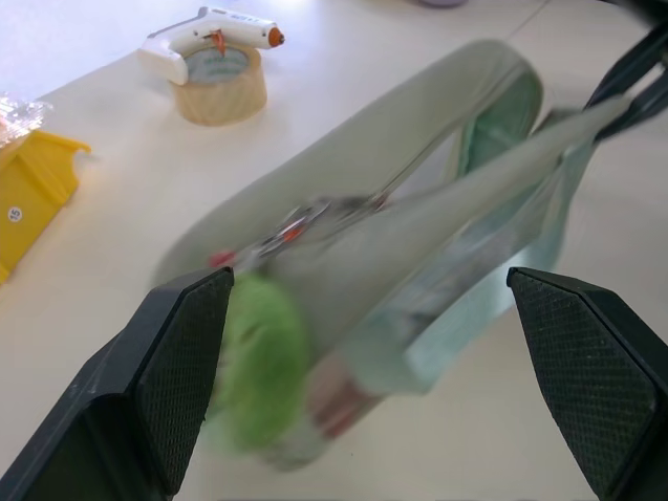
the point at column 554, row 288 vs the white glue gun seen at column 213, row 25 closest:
point at column 554, row 288
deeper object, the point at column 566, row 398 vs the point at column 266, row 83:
point at column 266, row 83
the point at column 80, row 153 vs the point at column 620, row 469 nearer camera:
point at column 620, row 469
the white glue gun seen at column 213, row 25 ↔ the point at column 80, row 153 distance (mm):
191
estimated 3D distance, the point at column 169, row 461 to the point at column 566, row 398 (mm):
72
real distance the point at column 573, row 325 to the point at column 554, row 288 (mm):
10
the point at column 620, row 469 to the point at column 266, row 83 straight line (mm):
499
